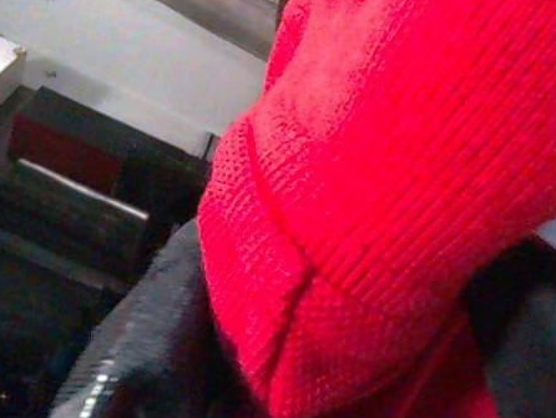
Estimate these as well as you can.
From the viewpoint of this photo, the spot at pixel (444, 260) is 62 millimeters away.
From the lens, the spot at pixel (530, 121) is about 55 millimeters away.
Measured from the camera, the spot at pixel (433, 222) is 59 millimeters away.
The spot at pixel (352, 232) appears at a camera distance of 60 millimeters.
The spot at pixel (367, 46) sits 62 millimeters from the camera.
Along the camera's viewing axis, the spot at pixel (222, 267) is 66 millimeters out.
